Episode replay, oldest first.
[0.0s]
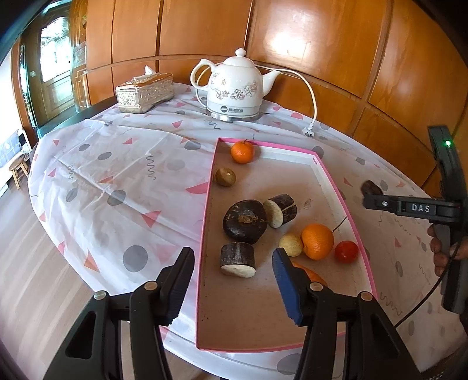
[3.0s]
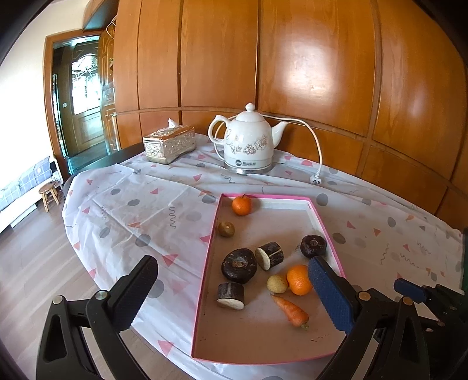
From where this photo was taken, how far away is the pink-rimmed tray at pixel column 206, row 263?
22.6 cm

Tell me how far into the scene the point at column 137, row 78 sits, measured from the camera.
74.2 cm

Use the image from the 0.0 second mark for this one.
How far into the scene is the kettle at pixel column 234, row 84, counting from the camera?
35.5 cm

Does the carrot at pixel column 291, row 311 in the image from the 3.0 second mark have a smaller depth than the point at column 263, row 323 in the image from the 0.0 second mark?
no

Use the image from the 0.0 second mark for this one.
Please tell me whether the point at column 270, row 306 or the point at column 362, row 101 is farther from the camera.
the point at column 362, row 101

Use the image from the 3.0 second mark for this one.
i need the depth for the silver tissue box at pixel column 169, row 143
54.4 cm

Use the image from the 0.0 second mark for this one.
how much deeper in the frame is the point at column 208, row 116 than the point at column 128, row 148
12.6 cm

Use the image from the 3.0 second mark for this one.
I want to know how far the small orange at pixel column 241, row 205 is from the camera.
33.6 cm

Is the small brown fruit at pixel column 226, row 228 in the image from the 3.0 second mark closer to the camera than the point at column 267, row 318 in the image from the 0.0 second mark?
no

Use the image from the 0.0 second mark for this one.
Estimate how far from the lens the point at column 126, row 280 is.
15.4 cm

